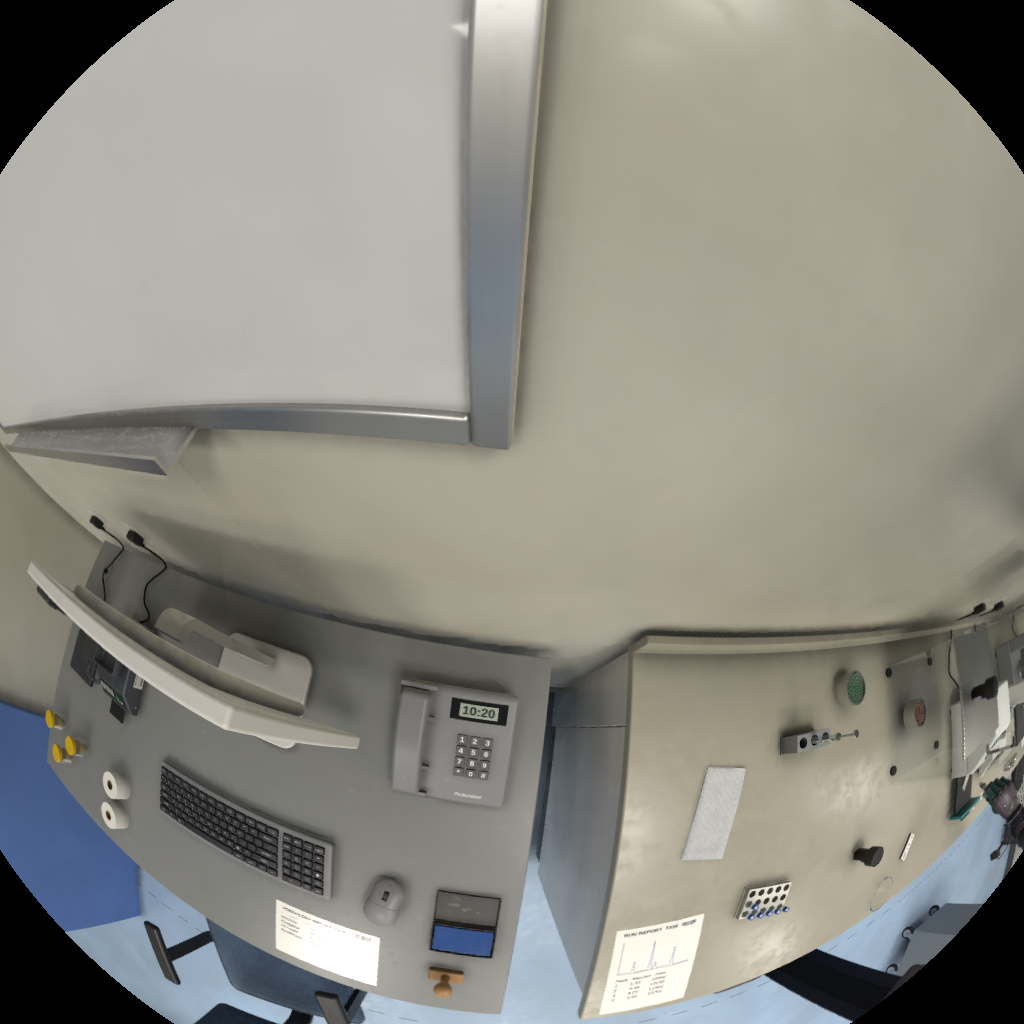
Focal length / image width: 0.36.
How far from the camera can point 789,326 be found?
12.0cm

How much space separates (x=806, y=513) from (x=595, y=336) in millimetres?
226

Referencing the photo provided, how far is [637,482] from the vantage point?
0.756 feet

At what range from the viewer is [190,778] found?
39.6cm

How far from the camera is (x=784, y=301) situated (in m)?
0.111

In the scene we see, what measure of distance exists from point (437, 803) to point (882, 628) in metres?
0.980

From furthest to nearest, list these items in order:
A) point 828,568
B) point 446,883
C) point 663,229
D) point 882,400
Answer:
point 446,883 → point 828,568 → point 882,400 → point 663,229

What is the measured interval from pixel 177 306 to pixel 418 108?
167mm

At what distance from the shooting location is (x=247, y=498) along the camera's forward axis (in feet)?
1.037

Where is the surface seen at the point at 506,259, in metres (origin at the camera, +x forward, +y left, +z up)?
(0.110, 0.002, 0.090)

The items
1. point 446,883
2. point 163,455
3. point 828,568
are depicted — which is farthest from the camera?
point 446,883

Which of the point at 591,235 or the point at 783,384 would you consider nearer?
the point at 591,235

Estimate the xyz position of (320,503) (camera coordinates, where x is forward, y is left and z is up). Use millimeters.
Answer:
(304, 173, 8)

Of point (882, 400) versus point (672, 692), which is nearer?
point (882, 400)

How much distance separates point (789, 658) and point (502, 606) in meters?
0.546

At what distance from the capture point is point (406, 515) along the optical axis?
302mm

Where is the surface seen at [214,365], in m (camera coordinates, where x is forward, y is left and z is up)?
(0.160, 0.180, 0.089)

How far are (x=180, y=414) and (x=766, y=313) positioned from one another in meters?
0.366

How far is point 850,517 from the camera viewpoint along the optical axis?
0.222m

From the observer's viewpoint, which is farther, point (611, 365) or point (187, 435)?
point (187, 435)

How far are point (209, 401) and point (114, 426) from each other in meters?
0.185

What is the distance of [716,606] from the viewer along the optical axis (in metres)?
0.404

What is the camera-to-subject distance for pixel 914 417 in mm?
129
